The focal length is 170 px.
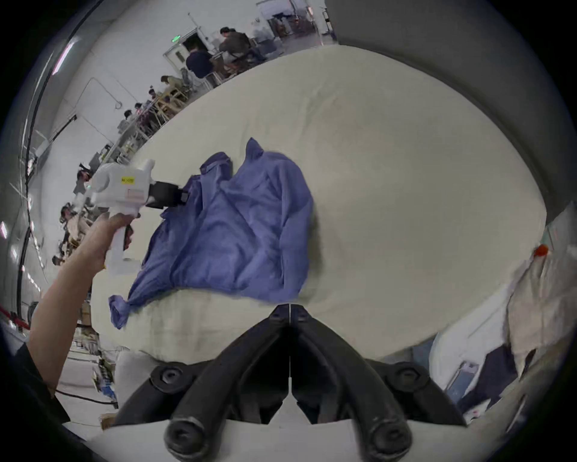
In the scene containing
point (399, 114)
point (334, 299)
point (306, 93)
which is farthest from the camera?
point (306, 93)

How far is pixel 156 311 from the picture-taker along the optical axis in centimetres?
28.4

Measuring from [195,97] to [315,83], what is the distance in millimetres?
4916

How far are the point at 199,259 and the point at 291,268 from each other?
0.545 ft

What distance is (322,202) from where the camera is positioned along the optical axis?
0.246 meters

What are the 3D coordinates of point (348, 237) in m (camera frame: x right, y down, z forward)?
(0.079, 0.008, 0.217)

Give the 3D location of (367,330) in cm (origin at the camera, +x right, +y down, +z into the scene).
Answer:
(9.5, 12.0, 17.0)

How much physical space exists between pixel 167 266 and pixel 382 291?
36.5 centimetres

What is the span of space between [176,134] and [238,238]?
0.780 m

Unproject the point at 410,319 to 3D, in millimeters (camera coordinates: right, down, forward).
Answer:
(150, 108, 155)

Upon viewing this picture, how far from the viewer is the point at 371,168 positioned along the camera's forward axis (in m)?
0.241

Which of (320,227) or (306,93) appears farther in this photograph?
(306,93)

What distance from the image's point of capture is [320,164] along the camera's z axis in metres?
0.273

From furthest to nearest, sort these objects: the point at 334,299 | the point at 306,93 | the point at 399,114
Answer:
the point at 306,93 → the point at 399,114 → the point at 334,299

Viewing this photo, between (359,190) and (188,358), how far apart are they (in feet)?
1.366

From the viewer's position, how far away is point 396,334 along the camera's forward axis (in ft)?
0.509

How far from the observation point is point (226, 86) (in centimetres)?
73.8

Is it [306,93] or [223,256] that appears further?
[306,93]

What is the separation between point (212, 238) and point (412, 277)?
0.298 metres

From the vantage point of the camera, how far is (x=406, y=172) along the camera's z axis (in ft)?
0.717

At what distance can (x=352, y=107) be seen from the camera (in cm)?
31.0

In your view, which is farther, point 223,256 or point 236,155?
point 236,155

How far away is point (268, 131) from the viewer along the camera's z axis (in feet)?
1.165
